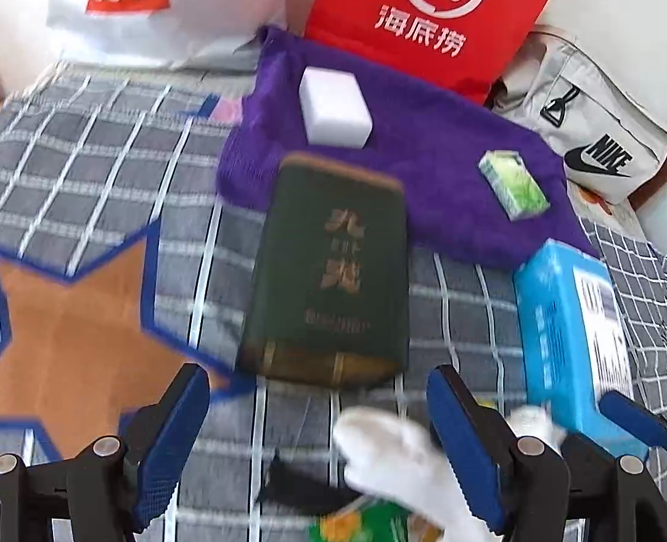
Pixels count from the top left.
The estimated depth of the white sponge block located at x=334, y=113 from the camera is 11.5 in.
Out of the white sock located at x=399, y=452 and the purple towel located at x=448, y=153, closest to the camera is the white sock.
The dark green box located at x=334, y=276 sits 7.0 in from the camera.
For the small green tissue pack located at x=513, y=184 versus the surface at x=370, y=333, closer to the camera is the surface at x=370, y=333.
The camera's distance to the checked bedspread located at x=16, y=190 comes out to 7.9 in.
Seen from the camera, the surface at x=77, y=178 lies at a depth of 8.9 in.
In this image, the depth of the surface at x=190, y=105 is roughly 11.5 in.
